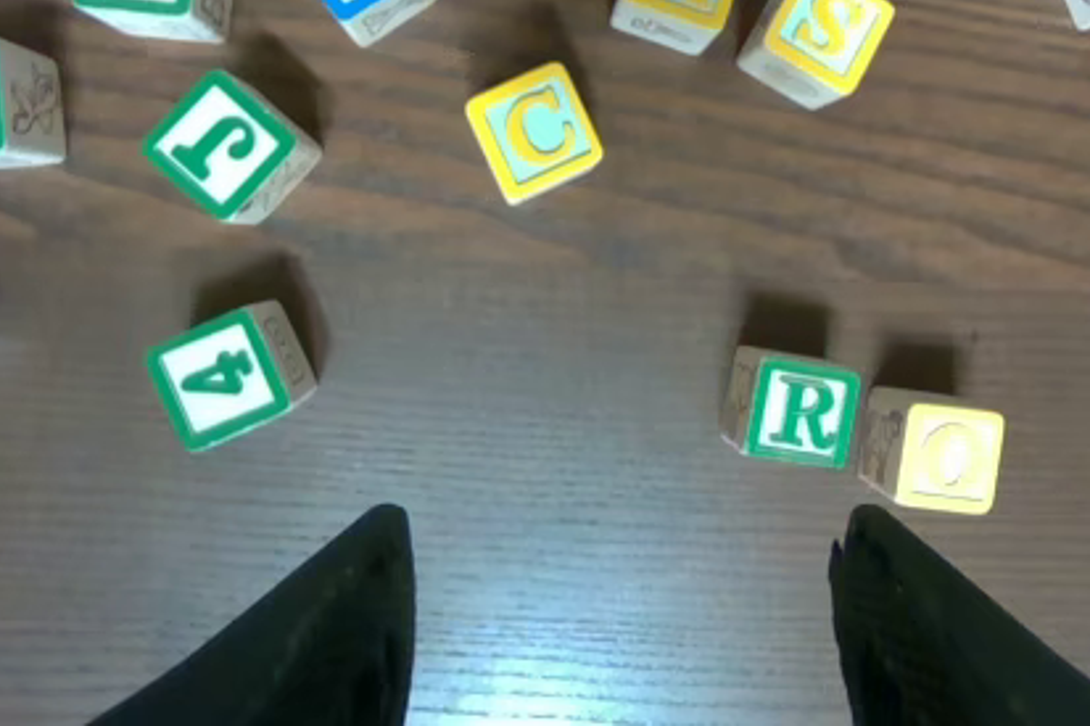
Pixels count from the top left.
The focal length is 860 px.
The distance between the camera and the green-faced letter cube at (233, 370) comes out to 22.4 centimeters.
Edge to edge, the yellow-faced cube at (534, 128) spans 2.9 centimeters.
